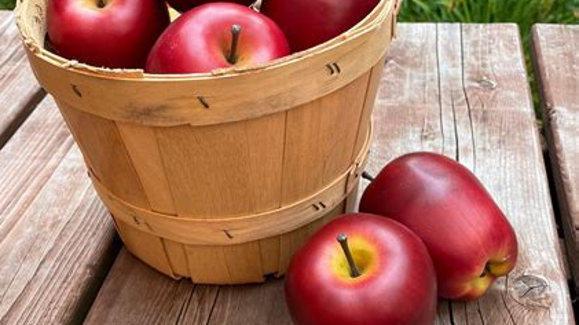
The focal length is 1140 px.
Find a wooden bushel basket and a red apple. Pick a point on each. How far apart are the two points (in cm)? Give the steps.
Wooden bushel basket: at (224, 127), depth ≈ 62.2 cm
Red apple: at (363, 295), depth ≈ 61.8 cm
Gap across the image ≈ 11.8 cm
Depth gap = 62.2 - 61.8 = 0.4 cm
Total distance = √(gap across the image² + depth gap²) = √(11.8² + 0.4²) = 11.8 cm
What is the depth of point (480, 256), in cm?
66.8
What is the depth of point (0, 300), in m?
0.727
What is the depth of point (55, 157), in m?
0.856
